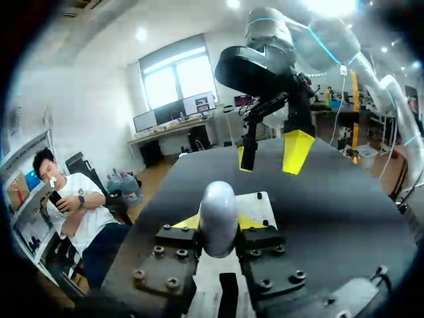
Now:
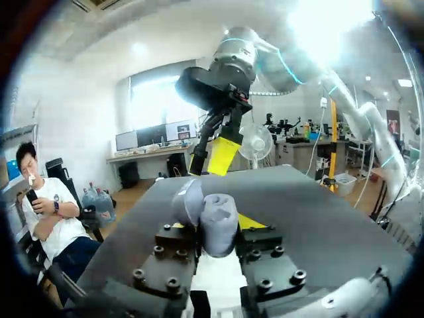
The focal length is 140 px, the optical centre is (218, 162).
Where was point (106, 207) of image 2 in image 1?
[132, 189]
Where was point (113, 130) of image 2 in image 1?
[129, 113]
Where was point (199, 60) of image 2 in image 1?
[207, 34]
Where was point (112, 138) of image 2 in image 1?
[129, 121]
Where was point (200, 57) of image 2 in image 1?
[207, 30]
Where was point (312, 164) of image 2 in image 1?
[335, 134]
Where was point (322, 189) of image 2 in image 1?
[346, 161]
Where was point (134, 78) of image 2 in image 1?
[142, 61]
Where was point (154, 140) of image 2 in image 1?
[173, 116]
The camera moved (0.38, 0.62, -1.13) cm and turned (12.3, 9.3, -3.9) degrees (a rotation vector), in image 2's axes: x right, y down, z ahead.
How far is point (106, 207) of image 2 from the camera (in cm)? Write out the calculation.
Same point in image 1: (132, 189)
Lens distortion: too large to triangulate
Depth ≈ 133.2 cm
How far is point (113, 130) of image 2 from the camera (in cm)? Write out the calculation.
Same point in image 1: (129, 113)
Lens distortion: too large to triangulate
Depth ≈ 235.0 cm
